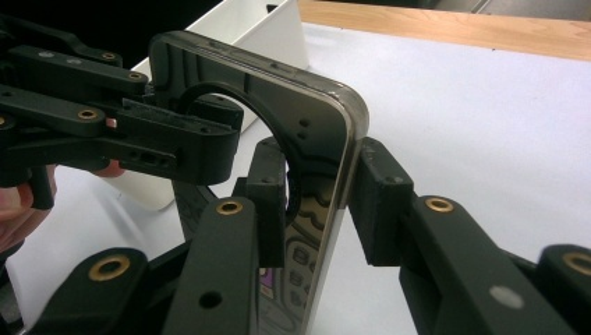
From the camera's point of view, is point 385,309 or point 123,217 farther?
point 123,217

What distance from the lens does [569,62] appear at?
28.3 cm

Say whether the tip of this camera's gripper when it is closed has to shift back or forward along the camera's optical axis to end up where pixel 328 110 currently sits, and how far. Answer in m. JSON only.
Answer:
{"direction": "back", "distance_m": 0.030}

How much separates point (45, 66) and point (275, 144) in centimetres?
9.6

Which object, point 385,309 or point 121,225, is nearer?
point 385,309

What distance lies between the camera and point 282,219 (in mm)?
80

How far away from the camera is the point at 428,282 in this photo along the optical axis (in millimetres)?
67

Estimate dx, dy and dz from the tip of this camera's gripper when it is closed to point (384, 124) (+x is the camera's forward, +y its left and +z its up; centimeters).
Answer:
(18.7, -7.9, 4.8)

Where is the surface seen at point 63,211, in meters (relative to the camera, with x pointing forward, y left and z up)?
(0.358, 0.276, -0.053)

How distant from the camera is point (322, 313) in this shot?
0.682 feet

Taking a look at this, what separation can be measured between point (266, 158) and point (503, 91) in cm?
29.0

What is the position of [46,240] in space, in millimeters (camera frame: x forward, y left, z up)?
(335, 277, -82)

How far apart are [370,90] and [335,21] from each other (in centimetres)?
22.4

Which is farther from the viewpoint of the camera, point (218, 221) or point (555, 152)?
point (555, 152)

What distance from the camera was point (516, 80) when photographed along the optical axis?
287mm

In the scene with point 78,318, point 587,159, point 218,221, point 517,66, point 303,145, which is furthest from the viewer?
point 517,66

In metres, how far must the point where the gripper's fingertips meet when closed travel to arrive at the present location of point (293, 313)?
0.059

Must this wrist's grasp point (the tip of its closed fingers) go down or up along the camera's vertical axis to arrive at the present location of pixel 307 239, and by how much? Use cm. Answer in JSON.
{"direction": "down", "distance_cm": 1.8}

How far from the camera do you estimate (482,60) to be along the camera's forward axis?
1.040 feet

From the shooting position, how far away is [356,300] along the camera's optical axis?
0.207 metres

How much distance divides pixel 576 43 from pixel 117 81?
43.3cm

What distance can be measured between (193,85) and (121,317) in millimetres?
71

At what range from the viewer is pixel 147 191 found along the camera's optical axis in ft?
0.932

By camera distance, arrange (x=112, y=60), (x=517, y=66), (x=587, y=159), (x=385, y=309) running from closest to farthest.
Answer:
(x=112, y=60)
(x=385, y=309)
(x=587, y=159)
(x=517, y=66)

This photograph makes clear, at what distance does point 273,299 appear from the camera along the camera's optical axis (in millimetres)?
130

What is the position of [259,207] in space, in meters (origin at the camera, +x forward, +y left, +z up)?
(0.078, 0.009, -0.010)

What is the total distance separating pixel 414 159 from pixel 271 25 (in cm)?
19.7
